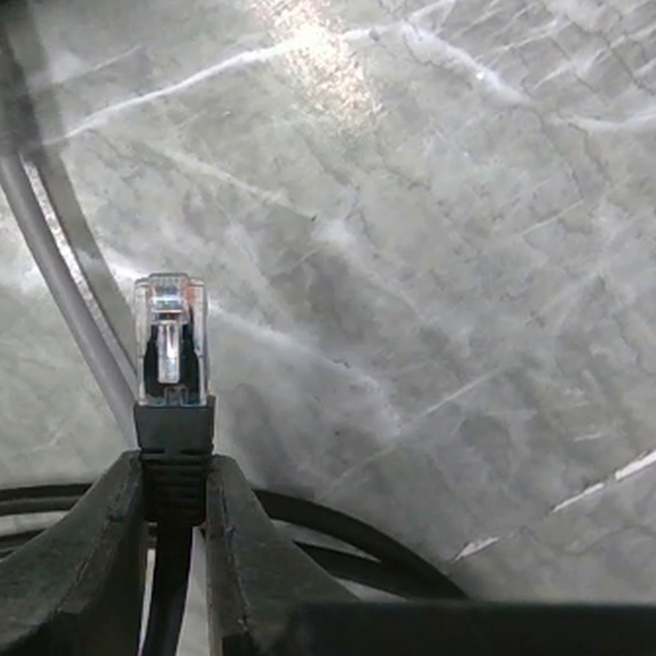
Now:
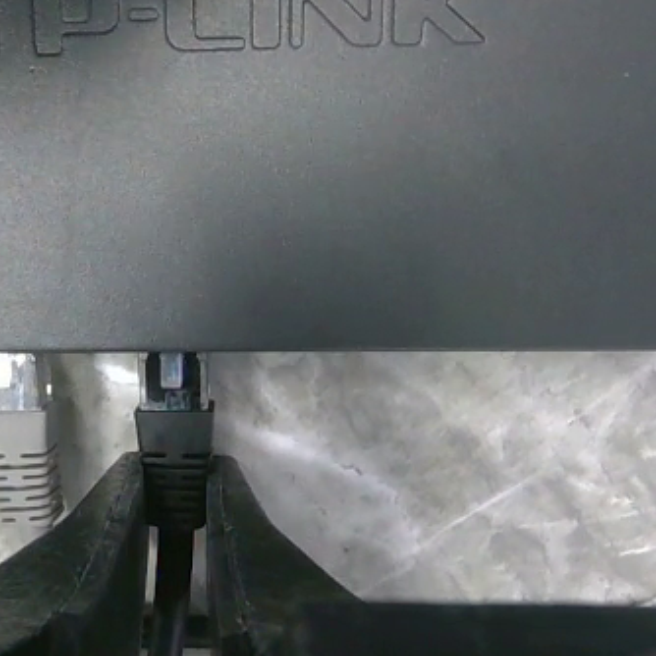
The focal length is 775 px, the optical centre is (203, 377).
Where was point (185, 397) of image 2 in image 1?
moved
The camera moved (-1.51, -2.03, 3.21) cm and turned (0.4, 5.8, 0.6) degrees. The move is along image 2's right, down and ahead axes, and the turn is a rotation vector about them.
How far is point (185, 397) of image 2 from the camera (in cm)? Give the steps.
Match in image 1: it moved, so can't triangulate
Depth ≈ 13.4 cm
